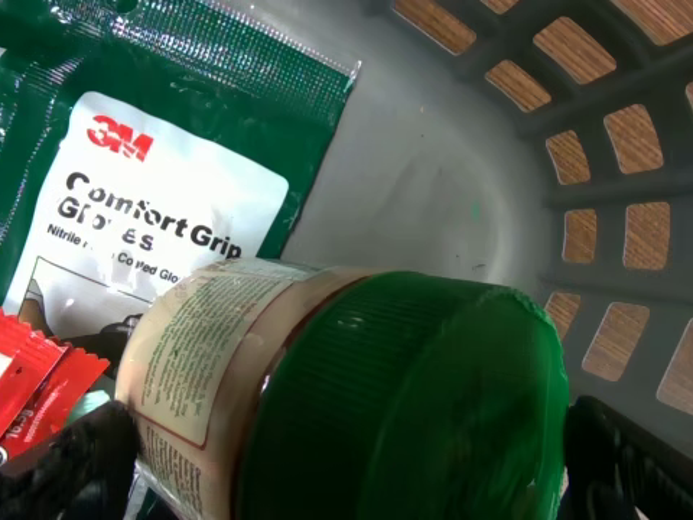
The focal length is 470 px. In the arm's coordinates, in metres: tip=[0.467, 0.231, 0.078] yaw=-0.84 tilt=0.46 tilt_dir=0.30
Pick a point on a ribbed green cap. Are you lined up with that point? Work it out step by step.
Ribbed green cap: at (409, 425)
Going straight down, the gripper lands at: (346, 427)
Error right in the image ≈ 0.003 m
Error up in the image ≈ 0.012 m
Image right, in the arm's axes = (cos(yaw), sin(yaw)) = (cos(-0.84), sin(-0.84)) = (0.667, -0.745)
Image up, in the arm's axes = (-sin(yaw), cos(yaw)) = (0.745, 0.667)
Move = error right × image right + error up × image up = 0.003 × (0.667, -0.745) + 0.012 × (0.745, 0.667) = (0.011, 0.006) m
New position = tip + move = (0.467, 0.231) + (0.011, 0.006) = (0.478, 0.237) m
Length of the move = √(0.011² + 0.006²) = 0.013 m
Lined up (within 0.02 m)? 0.013 < 0.02, so yes
